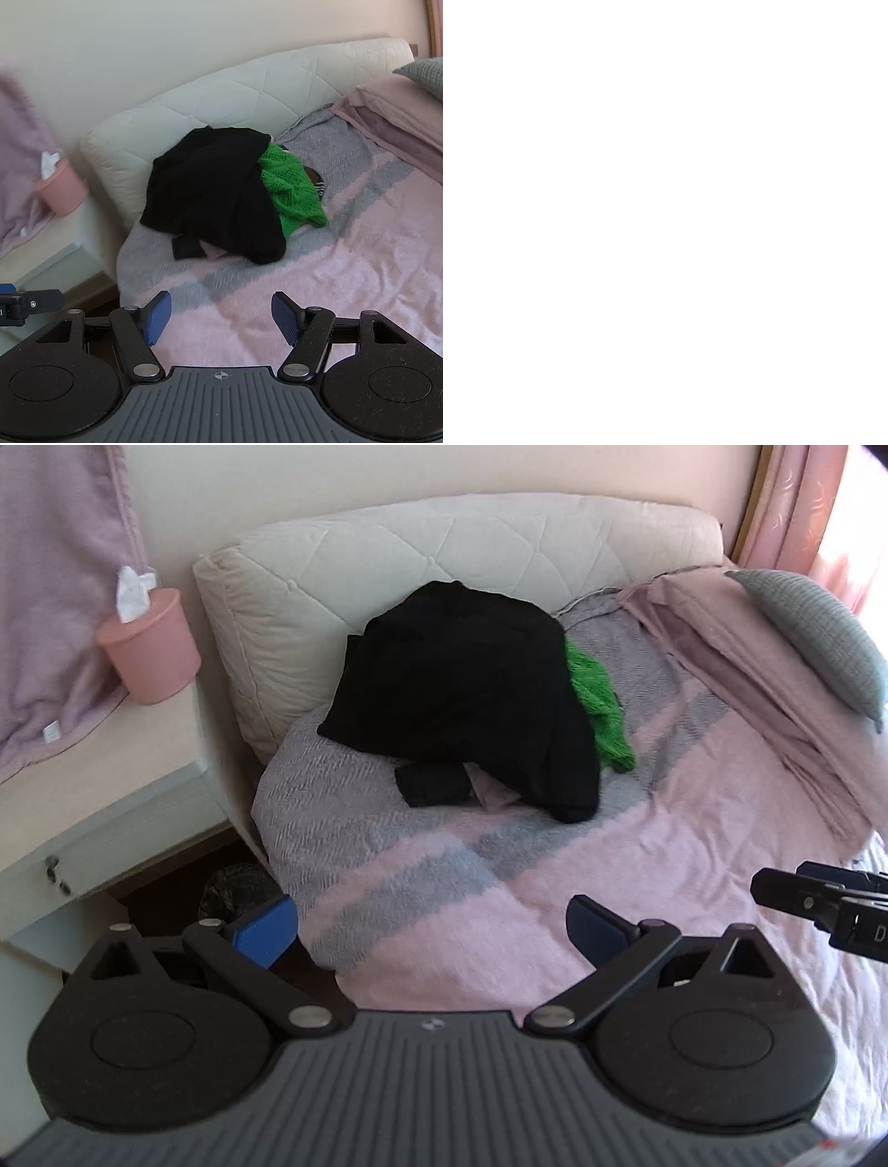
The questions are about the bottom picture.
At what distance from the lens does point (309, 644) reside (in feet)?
1.729

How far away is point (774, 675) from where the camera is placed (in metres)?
0.509

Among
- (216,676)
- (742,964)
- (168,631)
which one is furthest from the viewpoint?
(216,676)

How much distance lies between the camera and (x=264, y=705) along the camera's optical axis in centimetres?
57.1

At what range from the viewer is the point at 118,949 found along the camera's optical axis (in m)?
0.074

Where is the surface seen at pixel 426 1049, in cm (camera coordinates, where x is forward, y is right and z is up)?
(5.5, -0.2, -3.6)

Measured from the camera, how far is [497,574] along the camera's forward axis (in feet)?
1.960

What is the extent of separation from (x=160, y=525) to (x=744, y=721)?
0.958 m

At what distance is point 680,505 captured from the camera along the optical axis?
722mm

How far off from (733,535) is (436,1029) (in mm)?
1605

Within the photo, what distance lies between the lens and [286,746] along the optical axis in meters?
0.543

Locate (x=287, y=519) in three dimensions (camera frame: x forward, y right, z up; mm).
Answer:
(452, -211, 410)

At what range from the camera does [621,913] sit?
415mm

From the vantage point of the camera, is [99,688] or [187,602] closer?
[99,688]

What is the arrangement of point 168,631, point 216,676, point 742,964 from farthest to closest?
point 216,676
point 168,631
point 742,964

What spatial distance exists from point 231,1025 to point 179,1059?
0.037 feet

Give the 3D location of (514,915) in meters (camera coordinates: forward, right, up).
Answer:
(0.414, 0.078, -0.106)

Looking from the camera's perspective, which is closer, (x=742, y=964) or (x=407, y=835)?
(x=742, y=964)

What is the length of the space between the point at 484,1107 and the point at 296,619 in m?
0.580

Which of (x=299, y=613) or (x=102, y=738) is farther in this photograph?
(x=299, y=613)

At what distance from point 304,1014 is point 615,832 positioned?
47.1cm

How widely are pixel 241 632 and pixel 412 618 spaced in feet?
0.795

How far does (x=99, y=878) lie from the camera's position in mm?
399
